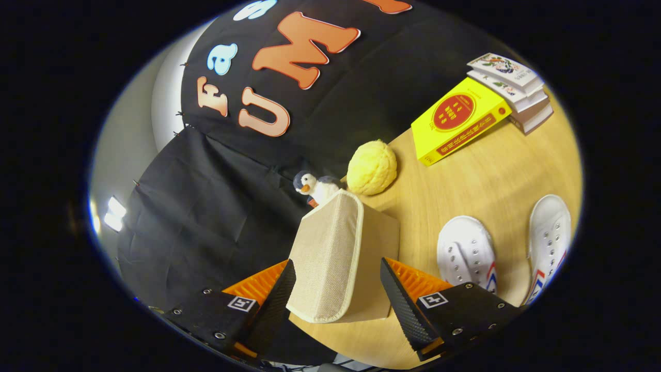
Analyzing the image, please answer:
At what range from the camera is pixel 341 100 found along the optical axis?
557 mm

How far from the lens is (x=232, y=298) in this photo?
64mm

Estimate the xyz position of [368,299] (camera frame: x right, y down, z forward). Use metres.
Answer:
(0.052, 0.201, 0.221)

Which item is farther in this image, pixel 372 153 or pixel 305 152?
pixel 305 152

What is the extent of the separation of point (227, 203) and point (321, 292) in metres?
0.94

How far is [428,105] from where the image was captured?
458mm

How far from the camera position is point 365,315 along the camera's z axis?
0.660 feet

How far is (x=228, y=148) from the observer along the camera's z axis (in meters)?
0.95

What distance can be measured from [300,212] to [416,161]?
857mm

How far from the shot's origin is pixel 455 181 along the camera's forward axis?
285mm

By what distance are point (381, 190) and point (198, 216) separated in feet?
3.29

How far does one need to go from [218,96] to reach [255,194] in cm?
75.1

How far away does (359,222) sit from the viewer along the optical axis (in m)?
0.28

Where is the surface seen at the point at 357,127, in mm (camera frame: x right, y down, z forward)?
(86, -312, 656)

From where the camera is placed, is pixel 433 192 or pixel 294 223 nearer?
pixel 433 192

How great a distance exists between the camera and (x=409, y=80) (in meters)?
0.40

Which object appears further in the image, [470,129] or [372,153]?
[372,153]

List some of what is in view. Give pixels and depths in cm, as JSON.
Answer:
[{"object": "toy penguin", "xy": [314, 186], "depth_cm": 66.1}, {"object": "storage box", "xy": [343, 259], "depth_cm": 23.2}, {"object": "yellow ball", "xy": [372, 168], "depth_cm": 42.9}, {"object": "yellow book", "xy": [457, 121], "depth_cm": 26.6}]
